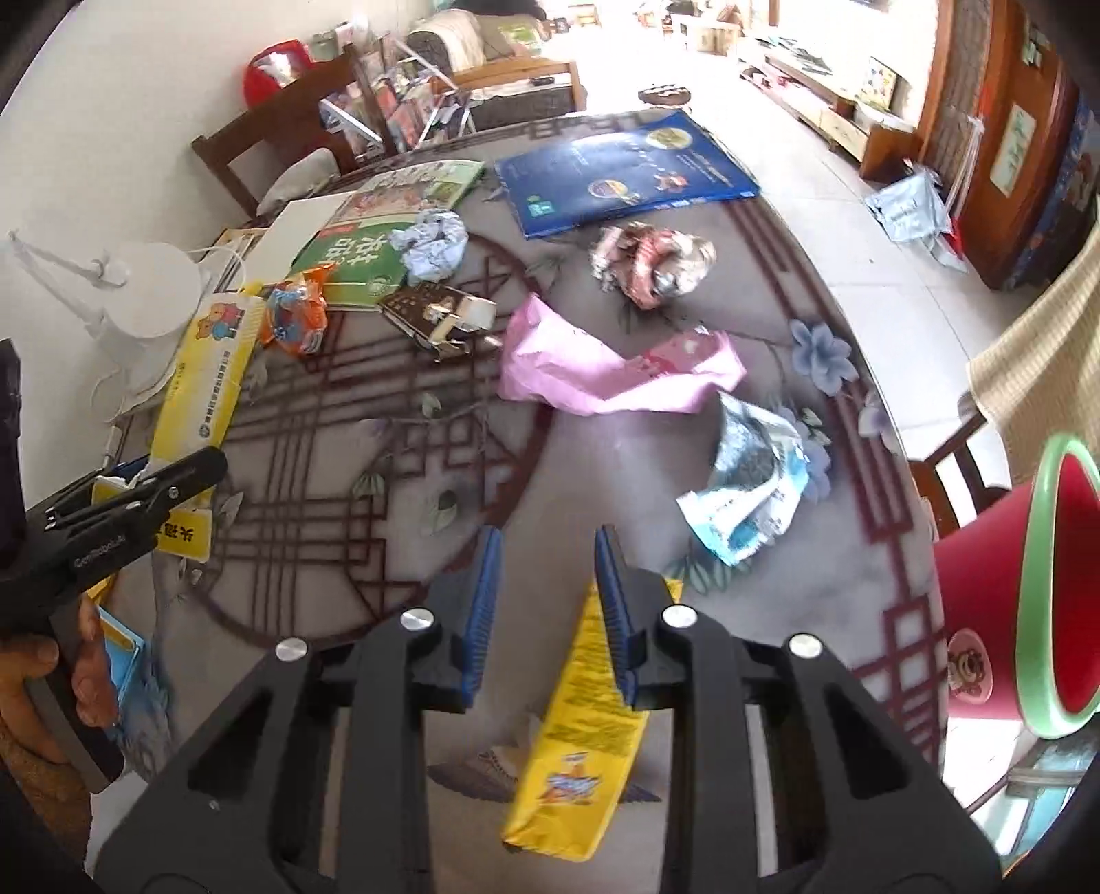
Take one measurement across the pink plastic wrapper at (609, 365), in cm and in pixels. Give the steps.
True span ≈ 13.8 cm
Opposite edges: (504, 344), (731, 390)
Span in pixels = √((731 − 504)² + (390 − 344)²) = 232 px
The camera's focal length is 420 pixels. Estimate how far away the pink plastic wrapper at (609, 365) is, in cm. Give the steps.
Depth = focal length × true span / span in pixels = 420 × 13.8 / 232 = 25.0 cm
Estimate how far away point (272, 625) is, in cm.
23.5
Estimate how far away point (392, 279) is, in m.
0.361
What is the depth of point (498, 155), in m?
0.466
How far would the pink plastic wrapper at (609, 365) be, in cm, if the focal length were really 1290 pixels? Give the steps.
Depth = focal length × true span / span in pixels = 1290 × 13.8 / 232 = 76.7 cm
